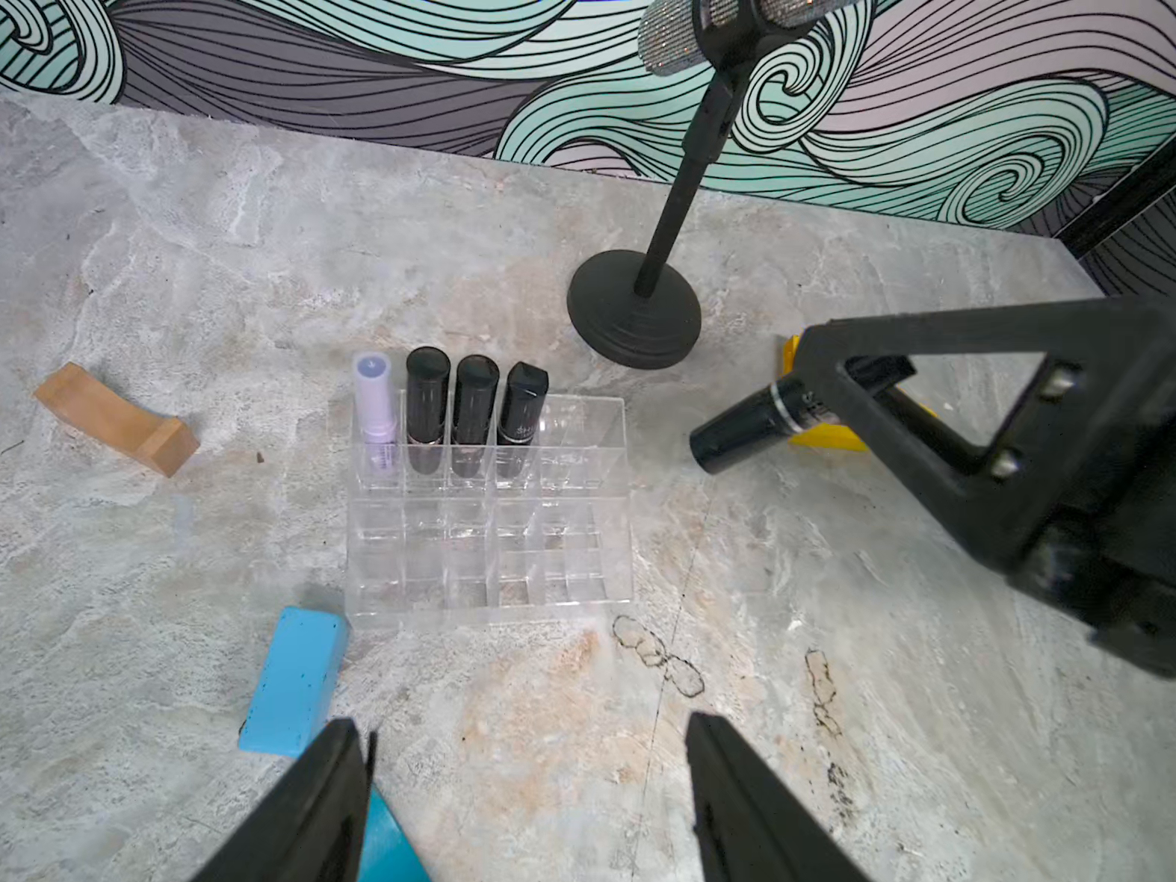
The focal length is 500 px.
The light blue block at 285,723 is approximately 3.2 cm in width.
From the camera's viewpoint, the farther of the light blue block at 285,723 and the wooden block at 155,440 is the wooden block.
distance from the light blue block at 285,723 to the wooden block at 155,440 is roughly 16.2 cm
